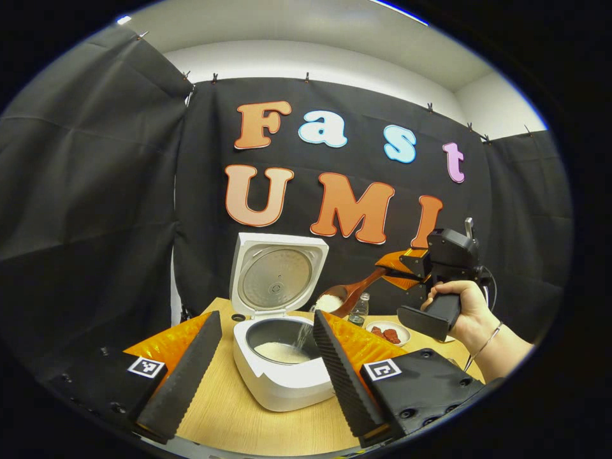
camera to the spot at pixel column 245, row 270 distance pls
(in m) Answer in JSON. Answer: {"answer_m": 0.415}
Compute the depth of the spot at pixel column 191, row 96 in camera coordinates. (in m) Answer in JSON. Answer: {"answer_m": 0.779}
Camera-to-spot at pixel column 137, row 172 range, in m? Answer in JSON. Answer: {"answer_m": 0.578}
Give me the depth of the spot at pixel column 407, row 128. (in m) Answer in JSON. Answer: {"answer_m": 0.879}
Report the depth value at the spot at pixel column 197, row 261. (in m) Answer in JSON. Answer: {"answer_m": 0.926}
